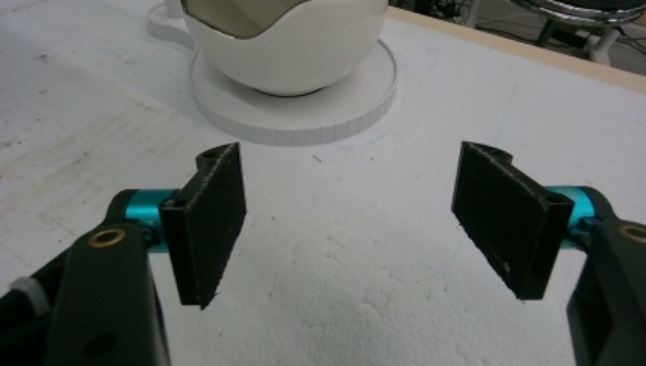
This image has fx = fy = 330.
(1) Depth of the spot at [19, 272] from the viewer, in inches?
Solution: approx. 7 inches
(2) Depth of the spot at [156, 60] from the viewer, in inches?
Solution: approx. 11 inches
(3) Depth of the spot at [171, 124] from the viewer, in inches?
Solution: approx. 9 inches
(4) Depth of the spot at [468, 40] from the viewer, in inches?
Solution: approx. 13 inches
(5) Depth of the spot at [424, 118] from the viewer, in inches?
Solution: approx. 10 inches
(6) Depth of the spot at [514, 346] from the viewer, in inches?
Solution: approx. 6 inches
